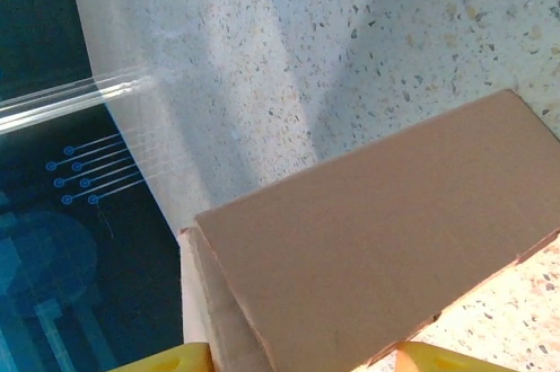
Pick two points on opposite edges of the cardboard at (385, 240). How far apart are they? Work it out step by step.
Actual size ≈ 4.0 cm
Endpoints: (349, 155), (420, 324)
Size in the image = √((420 − 349)² + (324 − 155)²) = 183 px
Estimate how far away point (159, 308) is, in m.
0.763
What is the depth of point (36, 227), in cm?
75.8
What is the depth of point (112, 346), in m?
0.719
